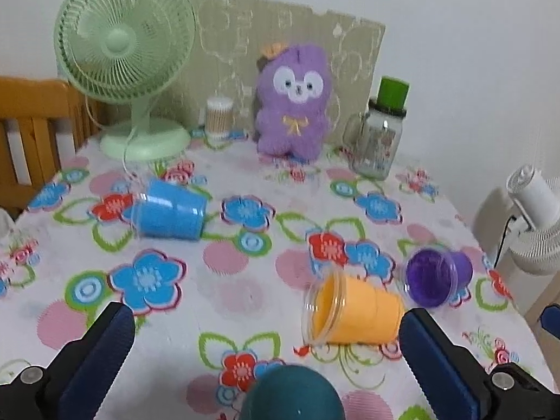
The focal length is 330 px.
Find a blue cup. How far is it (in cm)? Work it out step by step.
Pixel: (166, 211)
Edges: (132, 205), (205, 213)
Span in pixels = sqrt((205 - 132)^2 + (213 - 205)^2) = 73 px
Actual span: about 8.4 cm
Distance from the camera = focal length * actual span / span in pixels = 330 * 8.4 / 73 = 38.0 cm
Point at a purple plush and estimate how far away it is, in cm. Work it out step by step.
Pixel: (293, 88)
Edges: (259, 99), (327, 103)
Span in pixels = sqrt((327 - 259)^2 + (103 - 99)^2) = 68 px
Actual span: about 12.7 cm
Distance from the camera = focal length * actual span / span in pixels = 330 * 12.7 / 68 = 61.6 cm
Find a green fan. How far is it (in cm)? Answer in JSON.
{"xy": [124, 35], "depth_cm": 38.1}
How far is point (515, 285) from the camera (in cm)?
93.7
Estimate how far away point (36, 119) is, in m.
0.614
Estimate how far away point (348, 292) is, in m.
0.272
